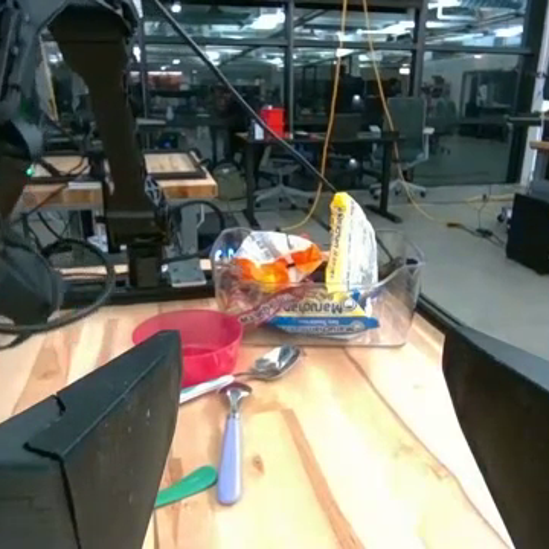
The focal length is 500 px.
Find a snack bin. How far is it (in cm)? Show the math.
Position in the image: (298, 314)
Edge pixels: (215, 286), (417, 290)
Apparent size = sqrt((417 - 215)^2 + (290 - 286)^2) = 202 px
True size: about 25.0 cm
Distance from the camera = focal length * true size / apparent size = 500 * 25.0 / 202 = 61.9 cm
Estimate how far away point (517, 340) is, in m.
2.393
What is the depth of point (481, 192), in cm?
513.5
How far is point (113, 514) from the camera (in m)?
0.072
